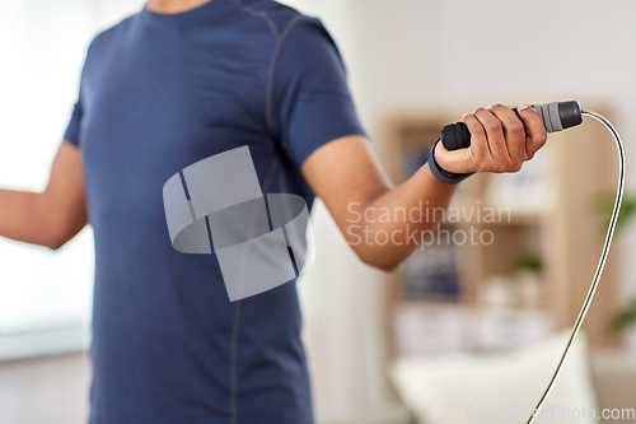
What's the depth of the jump rope at [557, 124] in this frame? In m, please. Number only.
1.102
